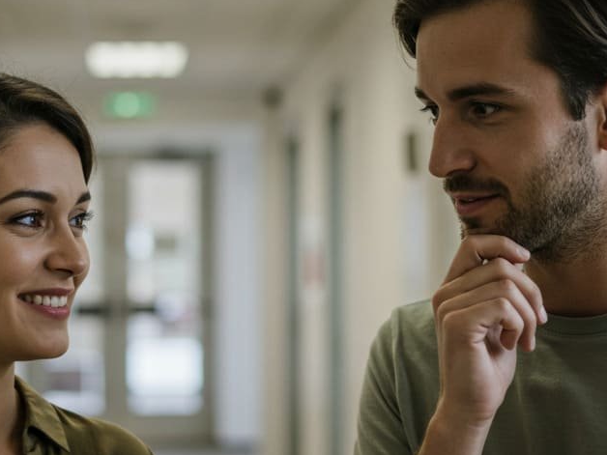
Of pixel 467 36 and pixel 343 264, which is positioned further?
pixel 343 264

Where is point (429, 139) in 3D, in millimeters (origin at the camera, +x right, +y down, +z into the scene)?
(442, -308, 3944)

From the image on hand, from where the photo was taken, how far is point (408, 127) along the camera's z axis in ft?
14.2

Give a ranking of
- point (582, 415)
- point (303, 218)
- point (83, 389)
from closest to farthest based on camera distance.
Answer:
point (582, 415) → point (303, 218) → point (83, 389)

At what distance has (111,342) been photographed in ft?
33.9

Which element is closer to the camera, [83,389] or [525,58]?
[525,58]

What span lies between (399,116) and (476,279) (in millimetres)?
3127

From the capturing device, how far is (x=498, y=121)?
142 cm

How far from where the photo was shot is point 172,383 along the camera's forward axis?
1052cm

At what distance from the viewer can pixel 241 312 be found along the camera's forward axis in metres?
10.5

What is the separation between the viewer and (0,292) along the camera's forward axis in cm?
143

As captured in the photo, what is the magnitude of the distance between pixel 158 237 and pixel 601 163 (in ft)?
30.1

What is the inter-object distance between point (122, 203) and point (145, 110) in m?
2.44

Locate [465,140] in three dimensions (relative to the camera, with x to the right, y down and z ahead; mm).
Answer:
(204, -110, 1420)

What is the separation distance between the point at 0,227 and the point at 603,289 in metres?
0.78

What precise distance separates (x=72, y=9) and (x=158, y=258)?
16.7ft

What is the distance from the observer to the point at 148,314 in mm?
10391

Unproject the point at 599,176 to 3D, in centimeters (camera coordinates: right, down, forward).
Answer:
(38, -7, 146)

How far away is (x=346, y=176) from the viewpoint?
19.7 ft

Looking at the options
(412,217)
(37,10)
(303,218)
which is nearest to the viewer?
(412,217)

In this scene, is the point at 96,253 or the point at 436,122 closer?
the point at 436,122

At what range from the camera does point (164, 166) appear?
34.3 ft

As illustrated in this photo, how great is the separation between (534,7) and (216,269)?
913cm
